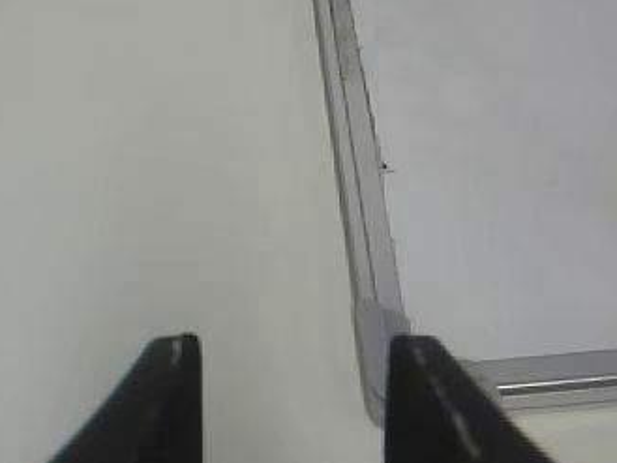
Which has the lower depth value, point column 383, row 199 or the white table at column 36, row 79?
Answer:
Point column 383, row 199
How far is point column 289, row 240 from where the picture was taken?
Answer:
Approximately 40.9cm
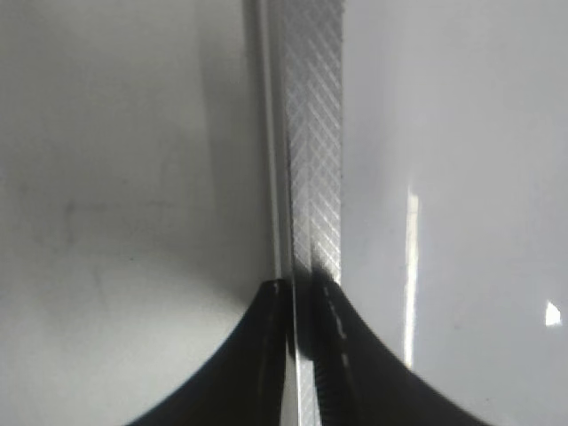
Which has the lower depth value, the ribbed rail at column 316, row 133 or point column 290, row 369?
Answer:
The ribbed rail at column 316, row 133
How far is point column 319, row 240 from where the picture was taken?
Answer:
Approximately 12.3cm
